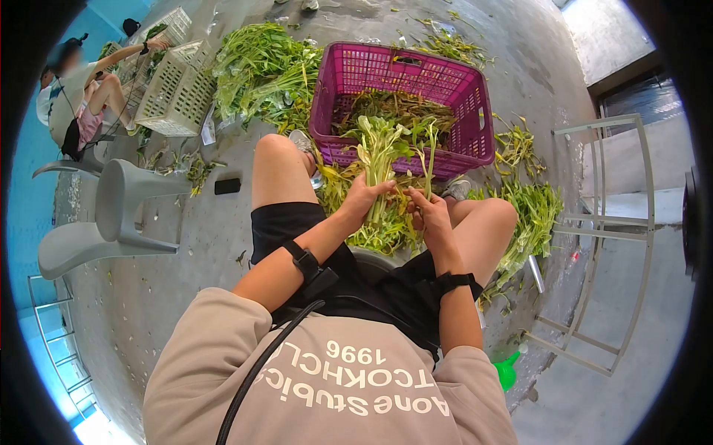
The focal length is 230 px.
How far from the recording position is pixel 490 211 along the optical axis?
18.06 inches

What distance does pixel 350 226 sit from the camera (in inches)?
17.11

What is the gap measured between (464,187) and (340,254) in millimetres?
745

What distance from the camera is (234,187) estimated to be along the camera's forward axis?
989mm

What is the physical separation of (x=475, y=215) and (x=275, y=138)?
1.618 ft

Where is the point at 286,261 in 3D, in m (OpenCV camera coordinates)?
(-0.115, 0.065, 0.378)

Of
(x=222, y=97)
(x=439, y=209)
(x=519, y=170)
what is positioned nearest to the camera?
(x=439, y=209)

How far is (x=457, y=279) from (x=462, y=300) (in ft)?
0.14

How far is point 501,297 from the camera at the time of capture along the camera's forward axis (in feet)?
3.35

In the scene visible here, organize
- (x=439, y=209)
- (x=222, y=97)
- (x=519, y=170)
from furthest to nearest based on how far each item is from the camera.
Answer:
(x=519, y=170), (x=222, y=97), (x=439, y=209)

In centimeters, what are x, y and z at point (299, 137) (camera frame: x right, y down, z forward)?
(-24.1, -38.2, 94.2)

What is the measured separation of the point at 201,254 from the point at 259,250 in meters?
0.81

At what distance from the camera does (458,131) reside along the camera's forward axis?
0.91 metres

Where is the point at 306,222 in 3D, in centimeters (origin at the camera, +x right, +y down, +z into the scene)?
(-9.5, -0.2, 45.6)

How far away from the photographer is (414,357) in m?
0.30

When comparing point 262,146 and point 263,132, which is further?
point 263,132

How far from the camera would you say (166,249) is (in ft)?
3.15

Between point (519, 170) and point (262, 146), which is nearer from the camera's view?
point (262, 146)

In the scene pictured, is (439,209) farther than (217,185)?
No

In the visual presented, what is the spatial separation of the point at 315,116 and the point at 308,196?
1.008ft

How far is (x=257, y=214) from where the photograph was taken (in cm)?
44.6

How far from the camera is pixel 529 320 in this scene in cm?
101.9

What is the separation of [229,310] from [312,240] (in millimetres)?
190
